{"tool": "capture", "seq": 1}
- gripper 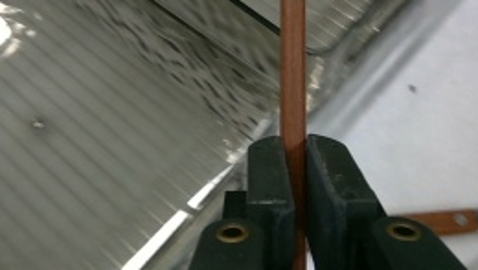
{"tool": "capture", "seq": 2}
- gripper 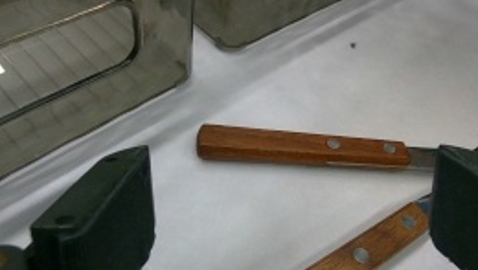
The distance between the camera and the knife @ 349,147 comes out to 18.2 cm.
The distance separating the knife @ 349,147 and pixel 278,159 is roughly 3.4 cm.
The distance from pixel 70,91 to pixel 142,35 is 3.6 cm.
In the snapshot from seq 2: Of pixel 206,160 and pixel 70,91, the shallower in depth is pixel 70,91.
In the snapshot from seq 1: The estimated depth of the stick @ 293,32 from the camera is 9.2 cm.
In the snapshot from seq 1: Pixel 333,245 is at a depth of 7.4 cm.
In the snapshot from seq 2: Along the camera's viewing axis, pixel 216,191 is 17.3 cm out.
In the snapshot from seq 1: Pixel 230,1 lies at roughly 19.1 cm from the camera.
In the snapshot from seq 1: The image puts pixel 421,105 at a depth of 24.9 cm.
